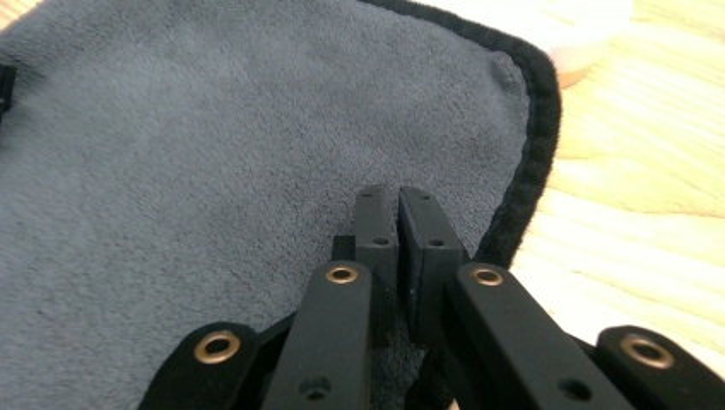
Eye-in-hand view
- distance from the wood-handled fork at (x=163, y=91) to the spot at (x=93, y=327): Not in frame.
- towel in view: YES.
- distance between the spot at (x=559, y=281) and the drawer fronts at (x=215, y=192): Not in the image.
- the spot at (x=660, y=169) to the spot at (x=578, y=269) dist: 5.8 centimeters.
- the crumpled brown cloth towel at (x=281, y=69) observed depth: Crumpled brown cloth towel not found.
